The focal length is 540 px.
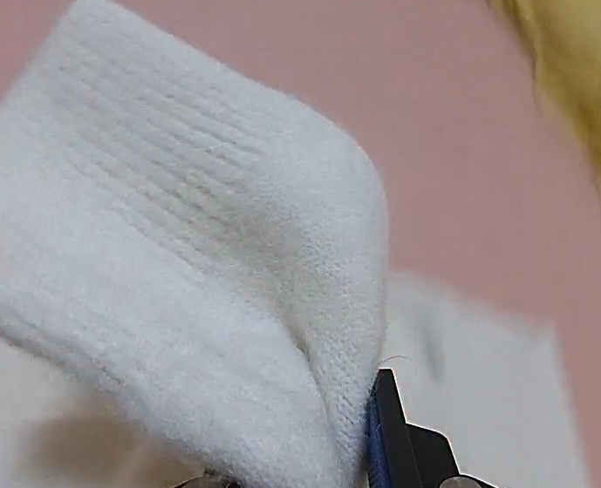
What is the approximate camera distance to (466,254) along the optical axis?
34.2 cm

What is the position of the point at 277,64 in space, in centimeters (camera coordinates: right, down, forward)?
(-2.0, -15.2, 43.7)

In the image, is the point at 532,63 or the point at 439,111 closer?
the point at 439,111

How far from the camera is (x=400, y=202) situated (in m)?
0.36

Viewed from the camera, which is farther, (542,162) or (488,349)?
(542,162)

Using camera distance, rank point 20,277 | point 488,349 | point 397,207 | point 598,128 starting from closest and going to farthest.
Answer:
point 20,277 < point 488,349 < point 397,207 < point 598,128

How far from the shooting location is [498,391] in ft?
0.86

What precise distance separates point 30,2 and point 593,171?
0.57 m

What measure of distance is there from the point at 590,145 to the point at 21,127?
0.54 m

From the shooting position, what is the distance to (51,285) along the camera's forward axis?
8.2cm

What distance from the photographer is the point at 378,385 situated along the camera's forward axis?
109 mm

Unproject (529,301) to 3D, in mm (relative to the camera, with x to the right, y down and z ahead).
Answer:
(150, 38, 328)

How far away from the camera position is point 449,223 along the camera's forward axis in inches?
14.10

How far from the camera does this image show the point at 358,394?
10.4cm

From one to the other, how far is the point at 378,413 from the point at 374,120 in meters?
0.34

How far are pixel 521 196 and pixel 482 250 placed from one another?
0.277ft

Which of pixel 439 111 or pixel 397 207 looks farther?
pixel 439 111

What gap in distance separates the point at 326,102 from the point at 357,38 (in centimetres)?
13.1

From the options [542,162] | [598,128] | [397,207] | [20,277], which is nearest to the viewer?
[20,277]

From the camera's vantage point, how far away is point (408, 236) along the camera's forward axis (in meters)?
0.34

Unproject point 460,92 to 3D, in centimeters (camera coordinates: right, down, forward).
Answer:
(15.1, -14.5, 48.1)

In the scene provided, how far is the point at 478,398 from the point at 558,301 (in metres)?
0.12

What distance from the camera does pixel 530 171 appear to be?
0.43 m
